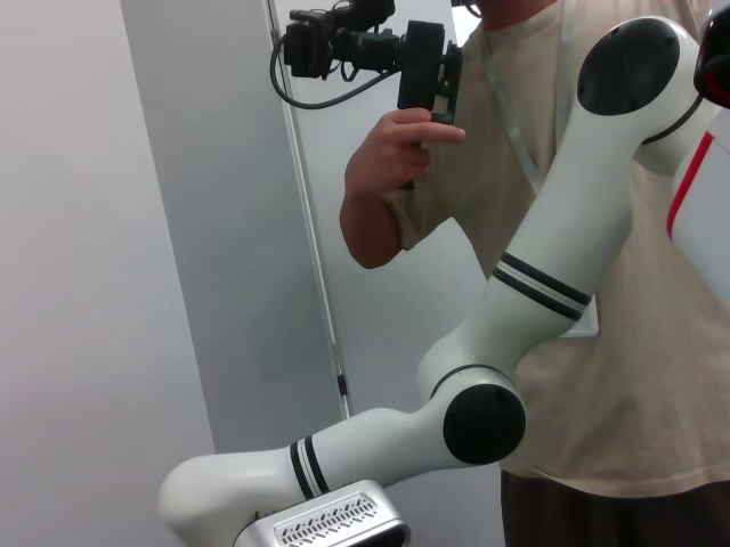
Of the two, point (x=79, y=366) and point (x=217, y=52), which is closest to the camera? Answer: Point (x=79, y=366)
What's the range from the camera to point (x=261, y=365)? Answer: 134 cm
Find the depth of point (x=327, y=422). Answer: 134 cm
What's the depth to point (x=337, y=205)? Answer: 131 cm
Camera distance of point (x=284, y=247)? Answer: 131 cm
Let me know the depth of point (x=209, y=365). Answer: 136 cm
